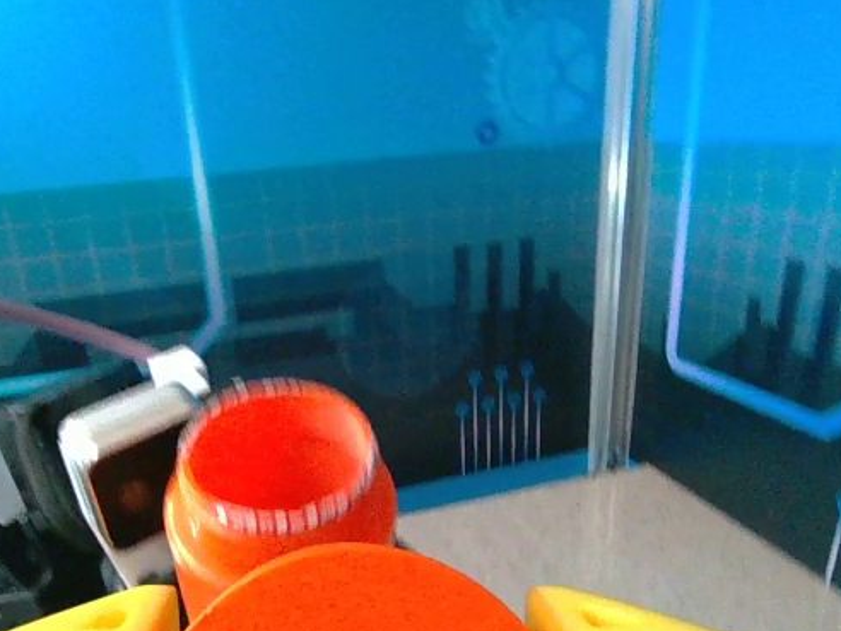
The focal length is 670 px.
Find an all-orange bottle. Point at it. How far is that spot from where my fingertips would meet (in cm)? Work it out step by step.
Where the fingertips would meet: at (356, 621), depth ≈ 9.3 cm
All-orange bottle: at (281, 472), depth ≈ 14.9 cm
Forward = object depth − fingertip depth = 14.9 − 9.3 = 5.6 cm
Right of the fingertips ≈ -1.6 cm
Down from the fingertips ≈ -1.2 cm
Distance = √(forward² + right² + down²) = √(5.6² + (-1.6)² + (-1.2)²) = 5.9 cm
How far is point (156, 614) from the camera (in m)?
0.080
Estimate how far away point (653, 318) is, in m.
0.829
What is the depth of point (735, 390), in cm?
71.5
